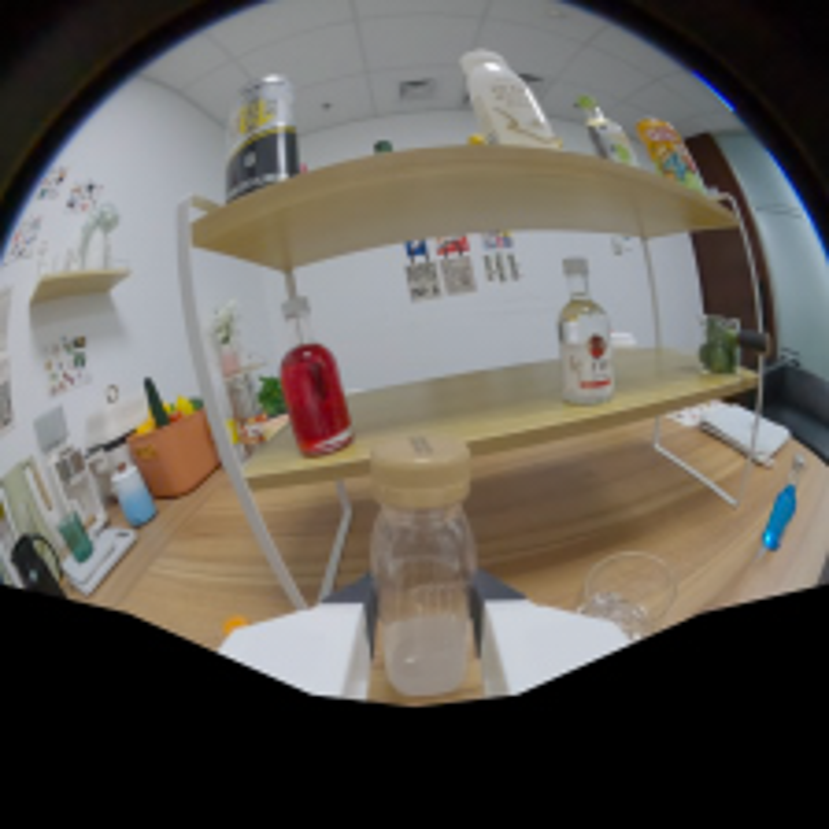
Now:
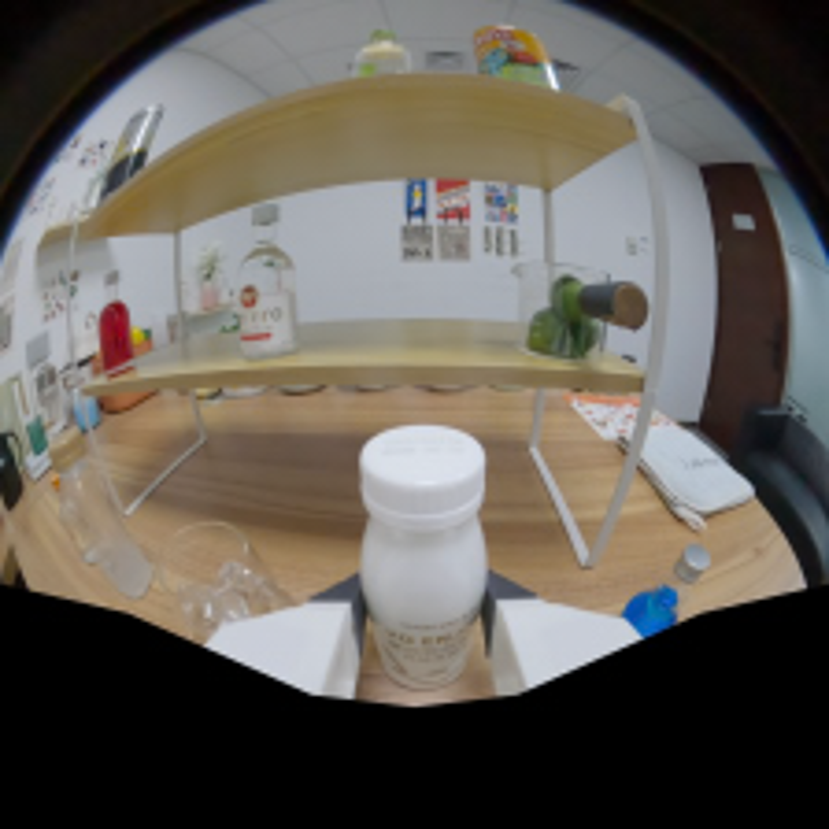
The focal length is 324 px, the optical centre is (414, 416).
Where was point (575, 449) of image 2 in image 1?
[679, 438]
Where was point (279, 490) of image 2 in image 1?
[503, 536]
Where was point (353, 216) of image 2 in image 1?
[355, 263]
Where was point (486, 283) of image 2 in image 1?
[495, 310]
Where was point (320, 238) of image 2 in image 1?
[325, 290]
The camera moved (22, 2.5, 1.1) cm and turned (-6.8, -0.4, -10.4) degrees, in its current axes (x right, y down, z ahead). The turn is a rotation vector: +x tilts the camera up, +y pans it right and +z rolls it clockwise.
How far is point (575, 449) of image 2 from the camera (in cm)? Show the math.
Same point in image 1: (679, 438)
Lens distortion: too large to triangulate
Estimated depth ~ 39.3 cm
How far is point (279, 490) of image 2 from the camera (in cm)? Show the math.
Same point in image 1: (503, 536)
Lens distortion: too large to triangulate
Estimated depth ~ 32.0 cm
